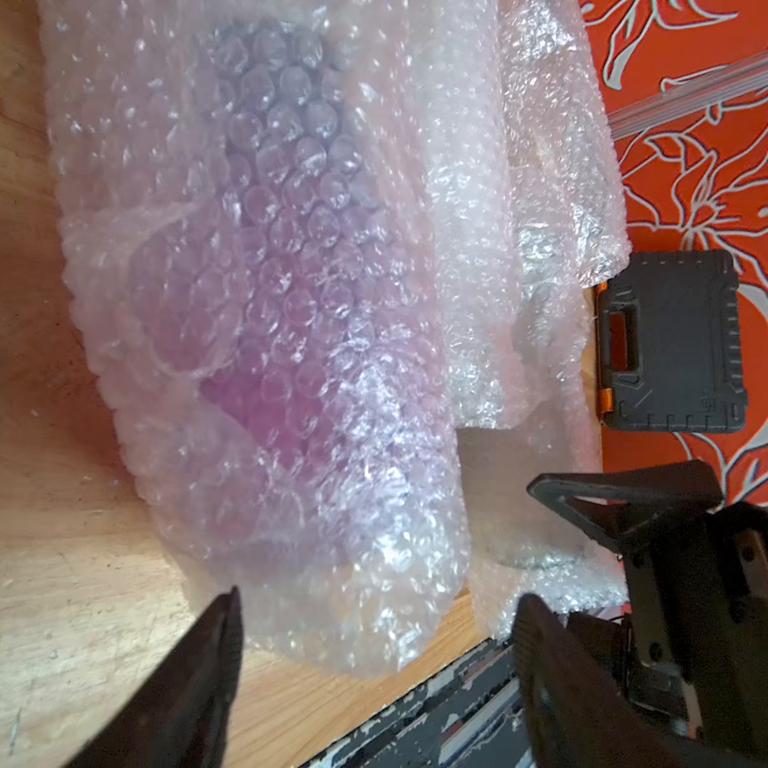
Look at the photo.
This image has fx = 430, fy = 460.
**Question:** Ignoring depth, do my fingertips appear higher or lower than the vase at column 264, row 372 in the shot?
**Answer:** Lower

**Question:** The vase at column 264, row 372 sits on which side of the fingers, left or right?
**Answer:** Left

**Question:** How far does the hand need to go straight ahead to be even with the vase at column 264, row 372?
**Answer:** 4.2 centimeters

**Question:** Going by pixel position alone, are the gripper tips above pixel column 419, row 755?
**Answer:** Yes

